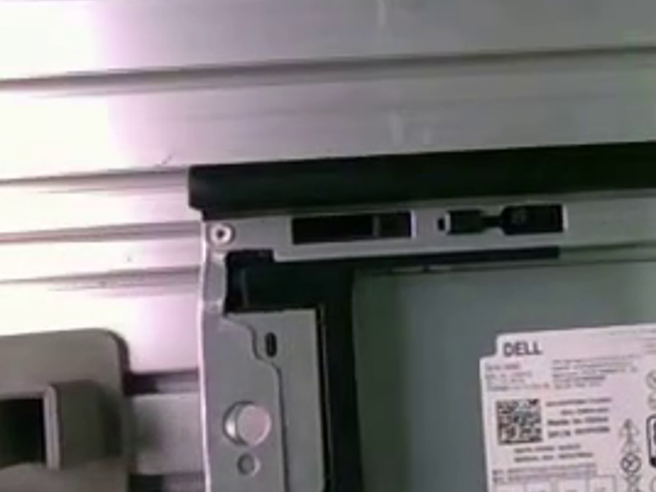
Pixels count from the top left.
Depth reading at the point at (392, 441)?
22.0 cm from the camera.
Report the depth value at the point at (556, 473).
I'd estimate 21.6 cm.
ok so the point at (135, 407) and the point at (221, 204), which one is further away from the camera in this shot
Looks like the point at (135, 407).
